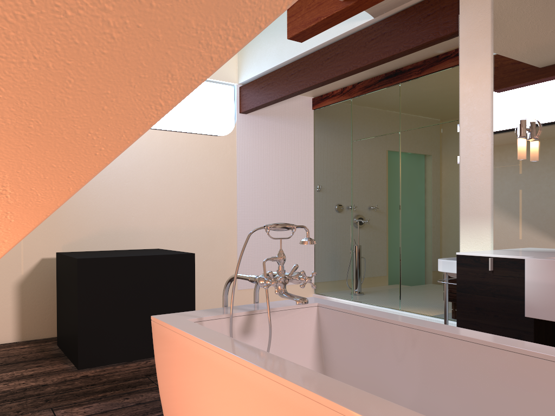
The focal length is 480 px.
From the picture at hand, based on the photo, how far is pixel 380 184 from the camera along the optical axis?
16.2 ft

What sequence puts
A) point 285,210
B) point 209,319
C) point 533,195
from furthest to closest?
point 285,210 > point 533,195 > point 209,319

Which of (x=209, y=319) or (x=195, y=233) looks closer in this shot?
(x=209, y=319)

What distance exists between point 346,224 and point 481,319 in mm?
2967

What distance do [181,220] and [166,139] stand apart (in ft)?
2.71

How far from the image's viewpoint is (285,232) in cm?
560

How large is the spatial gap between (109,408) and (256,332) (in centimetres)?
122

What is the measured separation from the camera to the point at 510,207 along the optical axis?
2.68 m

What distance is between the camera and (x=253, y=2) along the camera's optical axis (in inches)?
19.6

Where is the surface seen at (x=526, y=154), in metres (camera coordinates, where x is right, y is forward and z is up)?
(1.32, 2.55, 0.39)

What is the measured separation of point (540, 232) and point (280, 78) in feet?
9.45

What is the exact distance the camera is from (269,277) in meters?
1.81

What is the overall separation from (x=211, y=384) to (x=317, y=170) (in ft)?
14.8

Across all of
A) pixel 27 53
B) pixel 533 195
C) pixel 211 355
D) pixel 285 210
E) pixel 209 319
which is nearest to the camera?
pixel 27 53

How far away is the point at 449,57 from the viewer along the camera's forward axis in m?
4.25

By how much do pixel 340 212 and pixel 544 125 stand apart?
9.86 ft

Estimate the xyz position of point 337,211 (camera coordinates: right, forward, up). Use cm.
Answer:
(69, 547, 18)

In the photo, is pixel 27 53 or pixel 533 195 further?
pixel 533 195

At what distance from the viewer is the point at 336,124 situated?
550 cm

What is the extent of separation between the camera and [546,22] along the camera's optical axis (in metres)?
2.54

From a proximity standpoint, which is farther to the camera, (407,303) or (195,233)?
(195,233)

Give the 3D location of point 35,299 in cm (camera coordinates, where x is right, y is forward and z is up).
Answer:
(-209, 415, -62)

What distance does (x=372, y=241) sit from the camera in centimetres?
503
